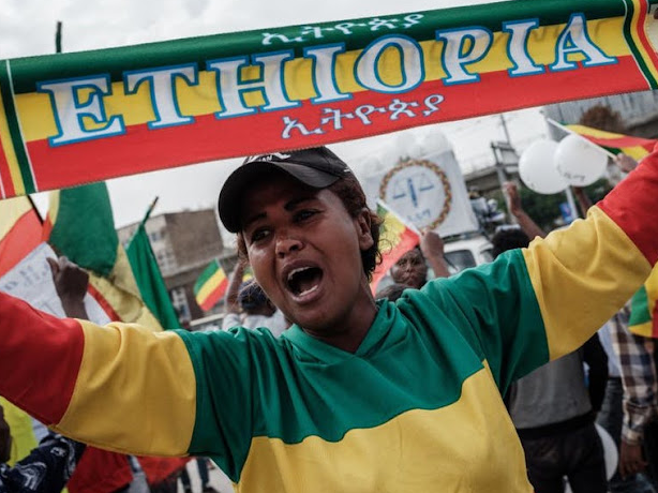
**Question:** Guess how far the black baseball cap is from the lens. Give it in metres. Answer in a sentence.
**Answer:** The depth is 1.84 m.

